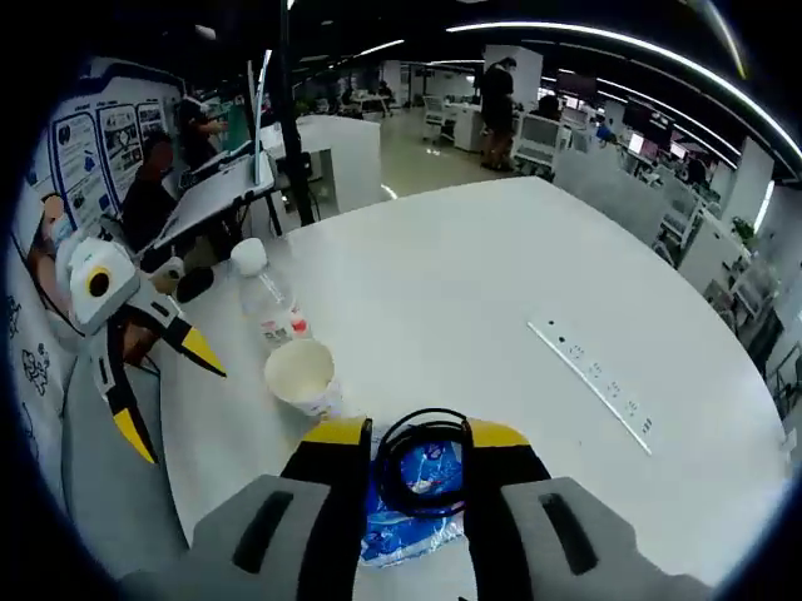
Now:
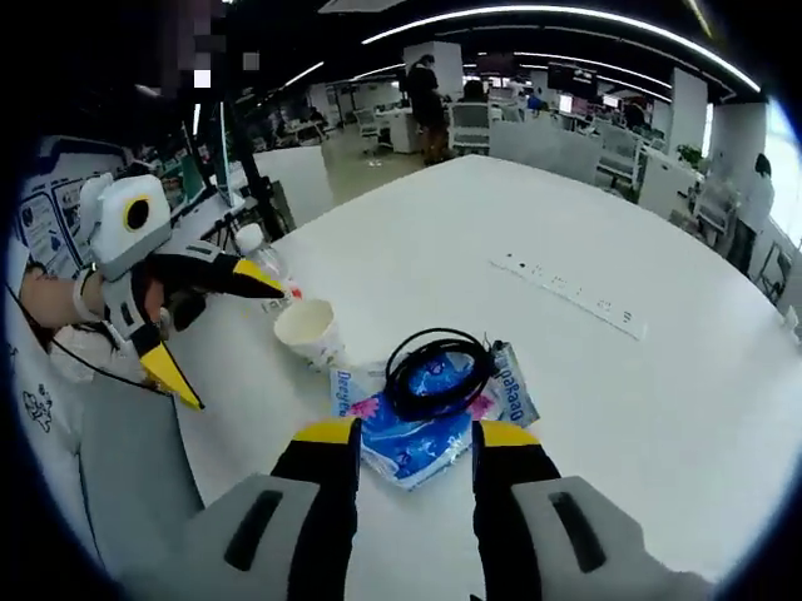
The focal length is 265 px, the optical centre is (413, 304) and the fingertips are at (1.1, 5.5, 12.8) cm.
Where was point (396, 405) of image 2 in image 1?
[383, 489]
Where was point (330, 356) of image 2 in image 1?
[322, 410]
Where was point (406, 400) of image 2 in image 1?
[393, 487]
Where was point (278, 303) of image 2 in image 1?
[276, 333]
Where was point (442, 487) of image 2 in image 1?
[416, 572]
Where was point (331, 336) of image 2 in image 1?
[326, 396]
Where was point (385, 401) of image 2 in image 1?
[373, 479]
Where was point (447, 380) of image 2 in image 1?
[443, 470]
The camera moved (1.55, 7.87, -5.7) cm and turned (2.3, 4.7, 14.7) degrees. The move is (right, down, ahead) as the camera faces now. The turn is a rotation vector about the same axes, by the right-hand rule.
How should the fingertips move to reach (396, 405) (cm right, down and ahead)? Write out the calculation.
Match in image 1: (383, 489)
Lens distortion: too large to triangulate
Depth ≈ 24.5 cm
Right of the camera ≈ -1.7 cm
Down from the camera ≈ 9.8 cm
Offset = (right, down, depth) − fingertips = (-1.7, 9.8, 24.5) − (1.1, 5.5, 12.8) = (-2.8, 4.3, 11.7) cm
Between the fingers? no
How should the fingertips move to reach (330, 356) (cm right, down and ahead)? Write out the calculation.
Match in image 1: (322, 410)
Lens distortion: too large to triangulate
Depth ≈ 28.5 cm
Right of the camera ≈ -9.5 cm
Down from the camera ≈ 5.8 cm
Offset = (right, down, depth) − fingertips = (-9.5, 5.8, 28.5) − (1.1, 5.5, 12.8) = (-10.6, 0.3, 15.7) cm
Between the fingers? no
